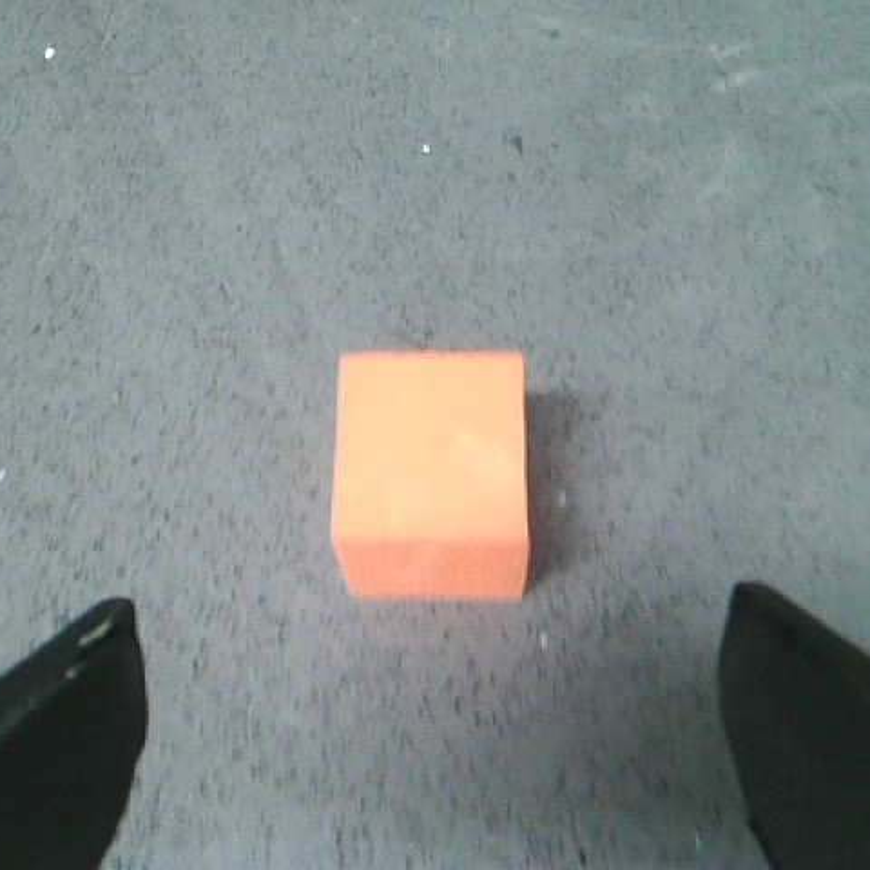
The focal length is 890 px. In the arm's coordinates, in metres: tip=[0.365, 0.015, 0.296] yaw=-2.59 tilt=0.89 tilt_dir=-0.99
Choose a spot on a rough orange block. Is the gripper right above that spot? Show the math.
Rough orange block: pixel (428, 444)
Going straight down, the gripper lands at: (474, 825)
Offset right in the picture ≈ -0.010 m
Offset up in the picture ≈ 0.100 m
Picture right, in the arm's axes = (cos(yaw), sin(yaw)) = (cos(-2.59), sin(-2.59)) = (-0.852, -0.524)
Picture up, in the arm's axes = (-sin(yaw), cos(yaw)) = (0.524, -0.852)
Move = offset right × picture right + offset up × picture up = -0.010 × (-0.852, -0.524) + 0.100 × (0.524, -0.852) = (0.061, -0.080) m
New position = tip + move = (0.365, 0.015) + (0.061, -0.080) = (0.426, -0.065) m
Distance to move = √(0.061² + (-0.080)²) = 0.101 m
Lined up (within 0.02 m)? 0.101 ≥ 0.02, so no
